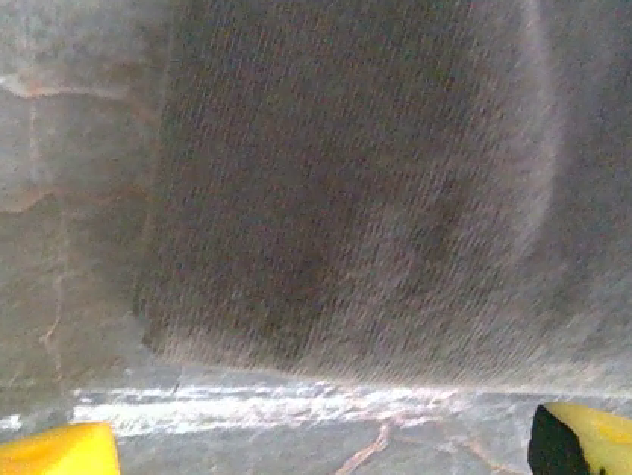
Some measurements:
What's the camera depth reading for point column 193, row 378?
0.116 meters
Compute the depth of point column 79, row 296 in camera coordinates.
0.106 meters
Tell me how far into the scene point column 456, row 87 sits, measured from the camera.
0.105 meters
